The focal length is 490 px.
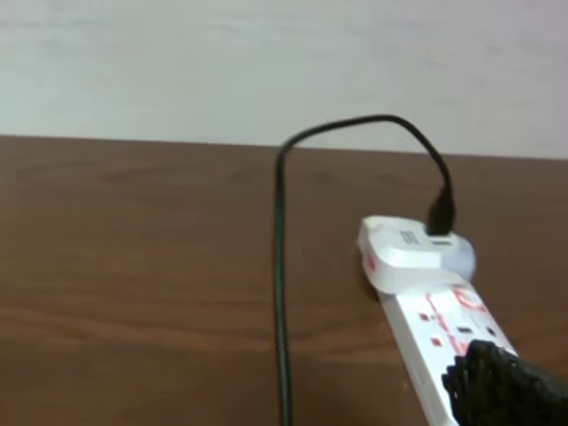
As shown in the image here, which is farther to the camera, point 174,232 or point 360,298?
point 174,232

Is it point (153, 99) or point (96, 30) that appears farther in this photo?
point (153, 99)

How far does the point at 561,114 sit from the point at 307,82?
312 millimetres

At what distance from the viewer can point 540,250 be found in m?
0.47

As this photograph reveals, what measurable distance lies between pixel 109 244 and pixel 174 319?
11.5cm

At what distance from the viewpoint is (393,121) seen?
62.0 centimetres

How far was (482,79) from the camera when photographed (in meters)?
0.61

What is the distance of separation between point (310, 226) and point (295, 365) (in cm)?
17.5

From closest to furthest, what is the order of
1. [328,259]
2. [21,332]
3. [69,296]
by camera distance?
[21,332] → [69,296] → [328,259]

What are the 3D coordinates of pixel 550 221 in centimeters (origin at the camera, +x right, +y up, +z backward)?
(25.7, -0.9, -52.2)

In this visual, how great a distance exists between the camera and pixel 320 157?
0.62m

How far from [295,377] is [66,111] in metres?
0.45

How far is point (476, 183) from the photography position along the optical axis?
585 millimetres

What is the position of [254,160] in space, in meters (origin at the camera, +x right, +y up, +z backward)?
(-0.038, 0.063, -0.593)

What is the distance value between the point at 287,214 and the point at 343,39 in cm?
22.4

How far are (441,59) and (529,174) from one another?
171 millimetres

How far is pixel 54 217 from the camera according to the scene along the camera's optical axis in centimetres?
44.5

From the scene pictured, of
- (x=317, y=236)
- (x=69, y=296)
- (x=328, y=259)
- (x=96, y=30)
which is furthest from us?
(x=96, y=30)

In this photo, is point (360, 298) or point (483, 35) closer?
point (360, 298)

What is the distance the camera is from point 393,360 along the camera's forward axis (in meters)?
0.34

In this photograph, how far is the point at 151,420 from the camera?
27.3cm

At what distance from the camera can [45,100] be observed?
56.3cm

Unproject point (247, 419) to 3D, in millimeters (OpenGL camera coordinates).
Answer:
(-22, -121, -284)
